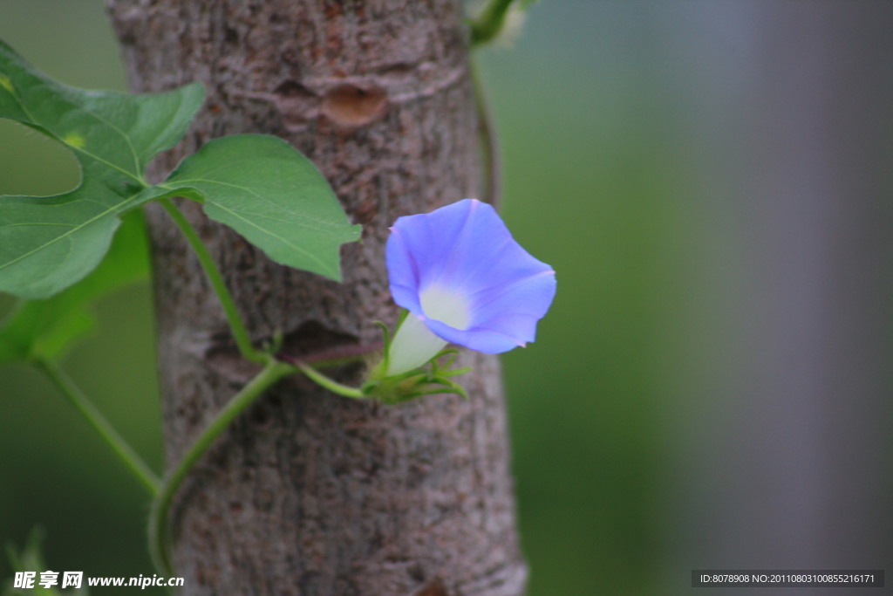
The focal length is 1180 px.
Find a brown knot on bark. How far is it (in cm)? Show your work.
Position in the image: (354, 106)
Edge pixels: (323, 107), (386, 103)
Size in the image = sqrt((386 - 323)**2 + (107 - 103)**2) = 63 px
Actual size ~ 1.7 cm
Depth = focal length * actual size / size in the image = 1180 * 1.7 / 63 = 31.8 cm
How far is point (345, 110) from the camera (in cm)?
30.8
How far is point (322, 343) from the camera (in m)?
0.311
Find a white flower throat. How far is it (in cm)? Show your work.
Position in the image: (419, 333)
Edge pixels: (388, 374), (458, 292)
Size in the image = sqrt((458 - 388)**2 + (374 - 292)**2) = 108 px
Actual size ~ 2.4 cm
Depth = focal length * actual size / size in the image = 1180 * 2.4 / 108 = 26.2 cm
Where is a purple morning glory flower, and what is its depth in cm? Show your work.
Position in the image: (461, 284)
Edge pixels: (391, 288), (555, 281)
Size in the image = sqrt((555 - 391)**2 + (288 - 281)**2) = 164 px
Actual size ~ 3.6 cm
Depth = focal length * actual size / size in the image = 1180 * 3.6 / 164 = 25.9 cm
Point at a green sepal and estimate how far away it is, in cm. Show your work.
Position in the image: (417, 380)
Edge pixels: (363, 393), (471, 369)
Size in the image = sqrt((471 - 363)**2 + (393 - 369)**2) = 111 px
Actual size ~ 2.5 cm
Depth = focal length * actual size / size in the image = 1180 * 2.5 / 111 = 26.6 cm
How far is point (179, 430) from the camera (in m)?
0.333
